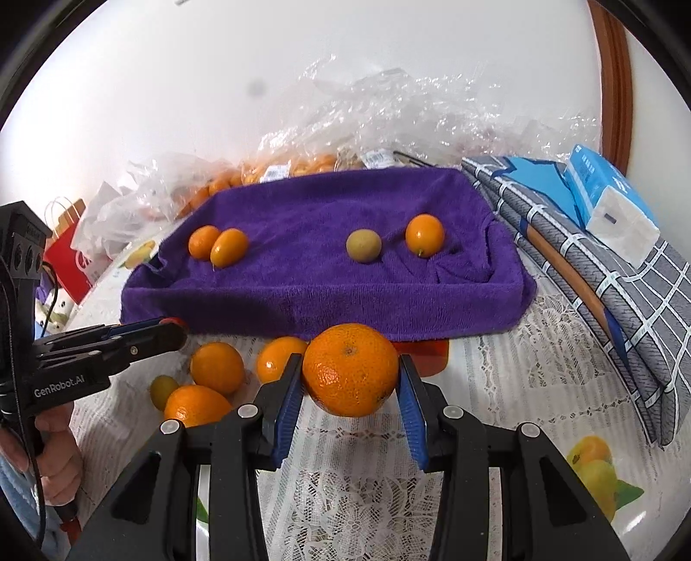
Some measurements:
**Question:** How much is the distance from point (313, 325) to point (247, 253)?
[1] 9.3 cm
[2] 13.3 cm
**Answer:** 2

**Question:** Could you check which is nearer to the camera, point (276, 135) or point (523, 427)?
[1] point (276, 135)
[2] point (523, 427)
**Answer:** 2

**Question:** Please report the distance between the lens and point (351, 512).
[1] 19.7 cm
[2] 9.2 cm
**Answer:** 2

**Question:** What is the depth value of point (247, 253)?
[1] 24.8 cm
[2] 5.2 cm
[3] 14.7 cm
[4] 8.7 cm
**Answer:** 1

**Question:** Estimate the camera's range to point (329, 225).
[1] 26.7 cm
[2] 9.1 cm
[3] 15.6 cm
**Answer:** 1

**Question:** Judging from the image, how far is point (523, 427) from point (329, 225)?
[1] 6.1 cm
[2] 12.2 cm
[3] 3.0 cm
[4] 24.5 cm
**Answer:** 4

